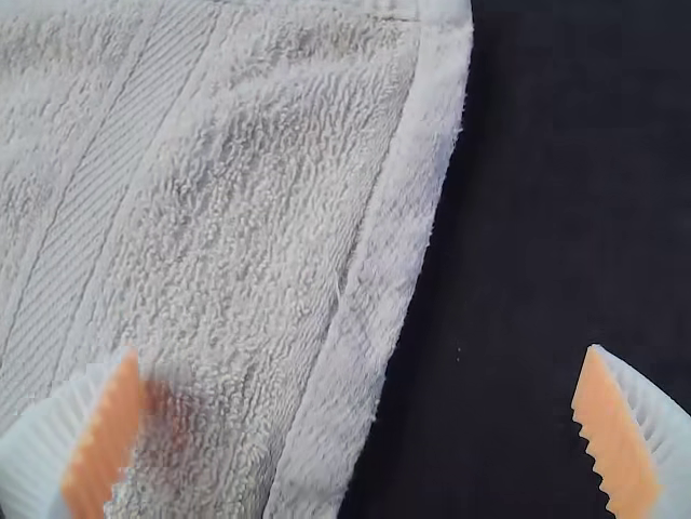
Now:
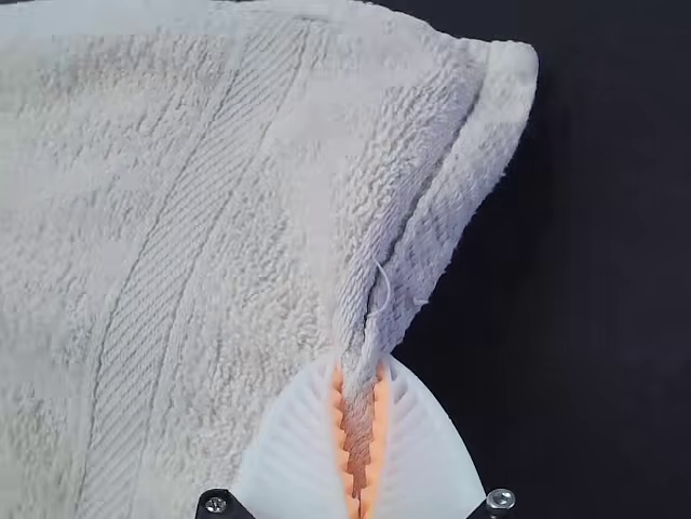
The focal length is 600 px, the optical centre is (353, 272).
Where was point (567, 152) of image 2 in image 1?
[501, 131]
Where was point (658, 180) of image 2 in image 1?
[608, 160]
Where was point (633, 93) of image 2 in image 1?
[578, 64]
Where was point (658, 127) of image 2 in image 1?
[607, 101]
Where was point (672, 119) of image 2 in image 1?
[624, 92]
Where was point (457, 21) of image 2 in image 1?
out of view
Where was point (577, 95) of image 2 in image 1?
[513, 67]
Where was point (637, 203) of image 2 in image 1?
[584, 188]
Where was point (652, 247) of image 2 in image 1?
[602, 237]
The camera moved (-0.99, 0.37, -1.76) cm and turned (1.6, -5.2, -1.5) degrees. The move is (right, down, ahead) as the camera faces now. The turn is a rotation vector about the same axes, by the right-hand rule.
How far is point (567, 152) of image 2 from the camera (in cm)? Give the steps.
Match in image 1: (501, 131)
Lens distortion: too large to triangulate
Depth by eye ≈ 15.0 cm
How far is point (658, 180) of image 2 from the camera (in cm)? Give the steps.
Match in image 1: (608, 160)
Lens distortion: too large to triangulate
Depth by eye ≈ 14.5 cm
